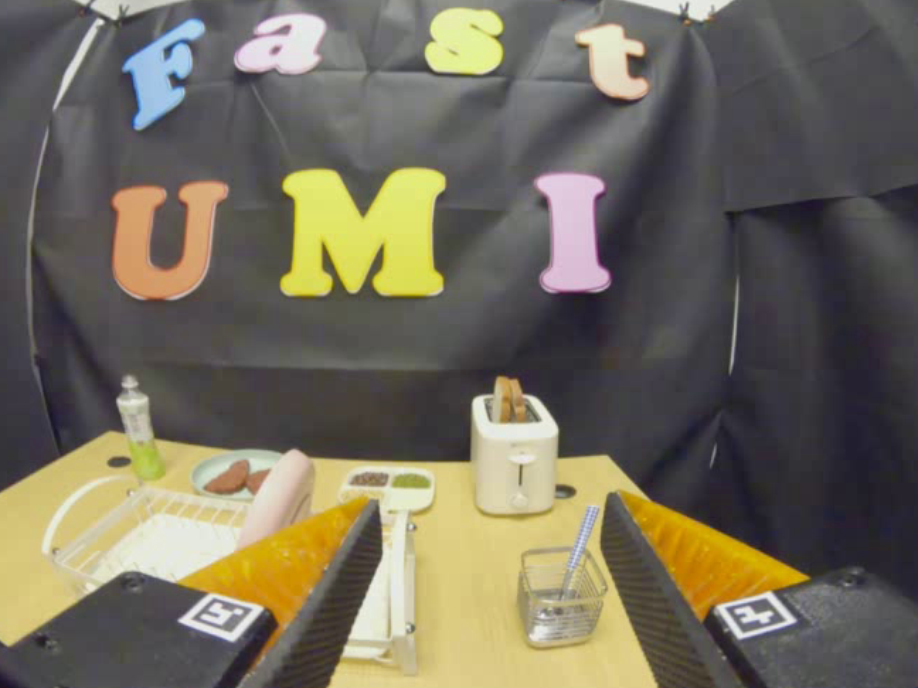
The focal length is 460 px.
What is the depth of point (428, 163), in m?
0.90
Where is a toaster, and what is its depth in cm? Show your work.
Position in the image: (512, 445)
Edge pixels: (471, 455), (556, 455)
Apparent span = 556 - 471 = 85 px
True span: about 11.9 cm
Distance = focal length * true span / apparent span = 460 * 11.9 / 85 = 64.4 cm
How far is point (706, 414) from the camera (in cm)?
100.8
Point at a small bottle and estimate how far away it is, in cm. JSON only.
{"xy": [133, 402], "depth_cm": 57.8}
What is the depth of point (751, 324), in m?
0.93
